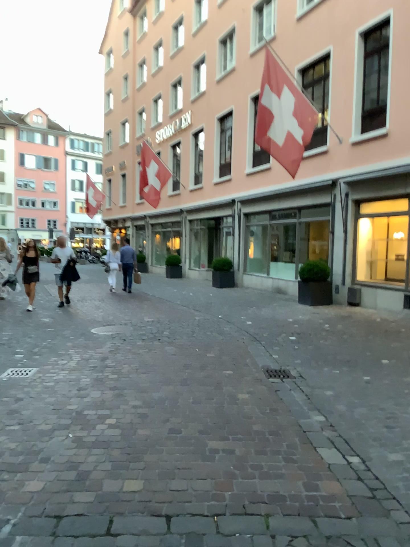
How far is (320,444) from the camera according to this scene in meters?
3.12

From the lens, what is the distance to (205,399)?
396 cm

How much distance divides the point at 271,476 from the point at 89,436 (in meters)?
1.30

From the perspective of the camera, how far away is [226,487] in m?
2.52

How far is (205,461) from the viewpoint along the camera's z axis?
2801mm

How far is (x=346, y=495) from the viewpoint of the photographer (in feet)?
8.16

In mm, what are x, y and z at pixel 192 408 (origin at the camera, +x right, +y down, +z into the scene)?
(-99, 1161, 3740)

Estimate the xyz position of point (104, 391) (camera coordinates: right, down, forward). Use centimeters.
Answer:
(-91, 113, 416)

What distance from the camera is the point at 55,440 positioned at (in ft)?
10.1

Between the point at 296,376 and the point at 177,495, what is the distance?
2564mm

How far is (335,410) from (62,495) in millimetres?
2292

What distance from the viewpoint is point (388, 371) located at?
4820mm

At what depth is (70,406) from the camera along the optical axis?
12.3ft

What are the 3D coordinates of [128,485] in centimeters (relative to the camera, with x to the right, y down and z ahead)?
(-42, 121, 252)

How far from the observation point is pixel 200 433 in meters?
3.22
